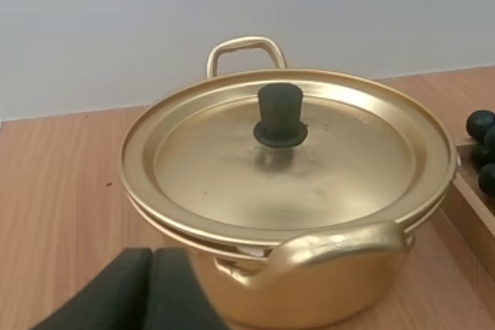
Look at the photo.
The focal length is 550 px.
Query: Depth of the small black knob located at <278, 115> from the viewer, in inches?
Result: 10.8 in
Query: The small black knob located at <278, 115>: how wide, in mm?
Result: 20 mm
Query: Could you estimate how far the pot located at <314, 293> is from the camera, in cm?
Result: 24.4 cm
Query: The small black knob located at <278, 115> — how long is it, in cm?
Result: 3.2 cm
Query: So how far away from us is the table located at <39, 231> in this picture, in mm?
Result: 356 mm
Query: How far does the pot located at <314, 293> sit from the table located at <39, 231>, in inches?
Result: 7.6 in
